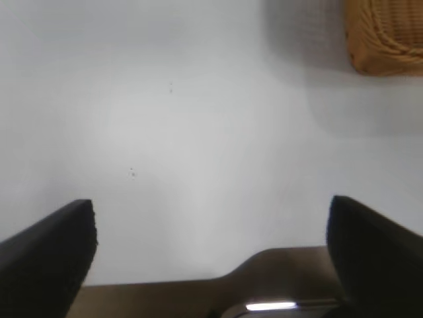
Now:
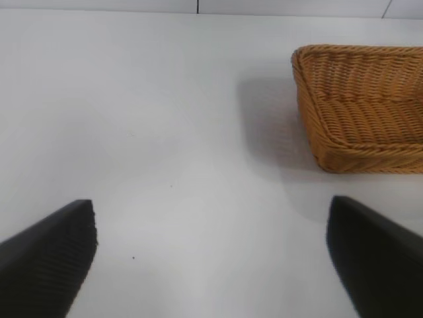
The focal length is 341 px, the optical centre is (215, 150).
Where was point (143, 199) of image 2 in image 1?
[139, 100]
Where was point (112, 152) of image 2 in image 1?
[99, 35]
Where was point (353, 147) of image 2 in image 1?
[408, 52]
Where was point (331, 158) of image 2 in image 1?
[374, 62]
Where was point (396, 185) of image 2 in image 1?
out of view
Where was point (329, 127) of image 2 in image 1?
[374, 13]
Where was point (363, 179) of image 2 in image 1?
[403, 84]
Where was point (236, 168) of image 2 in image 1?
[251, 64]
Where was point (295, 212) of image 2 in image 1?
[316, 123]
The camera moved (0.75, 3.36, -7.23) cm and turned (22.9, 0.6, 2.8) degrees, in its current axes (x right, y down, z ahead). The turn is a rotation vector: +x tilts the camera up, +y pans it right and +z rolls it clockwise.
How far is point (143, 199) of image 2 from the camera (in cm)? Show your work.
In image 1: (139, 100)
Lens distortion: small
Without the rotation = (139, 100) rotated by (-22.9, -0.6, -2.8) degrees = (134, 243)
Shift in y = 243 - 199 = 44 px
Pixels from centre = 243 - 150 = 93 px
Depth = (focal length * move down - pixels from centre * move ahead) / shift = (341 * 3.36 - 93 * (-7.23)) / 44 = (1145.76 - (-672.39)) / 44 = 1818.15 / 44 = 41.3 cm
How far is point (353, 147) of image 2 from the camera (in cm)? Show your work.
In image 1: (408, 52)
Lens distortion: small
Without the rotation = (408, 52) rotated by (-22.9, -0.6, -2.8) degrees = (395, 182)
Shift in x = 395 - 353 = 42 px
Pixels from centre = 395 - 215 = 180 px
Depth = (focal length * move right - pixels from centre * move ahead) / shift = (341 * 0.75 - 180 * (-7.23)) / 42 = (255.75 - (-1301.4)) / 42 = 1557.15 / 42 = 37.1 cm
